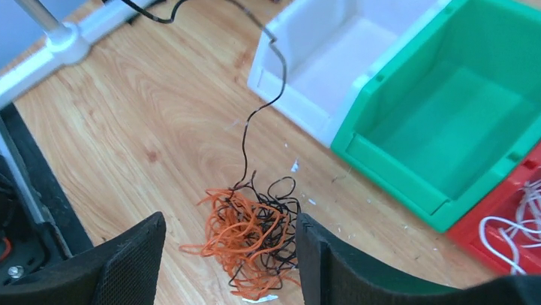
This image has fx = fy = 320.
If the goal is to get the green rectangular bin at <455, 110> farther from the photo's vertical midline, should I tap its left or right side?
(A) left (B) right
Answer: A
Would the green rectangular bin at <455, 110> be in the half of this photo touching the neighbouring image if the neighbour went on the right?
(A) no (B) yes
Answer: B
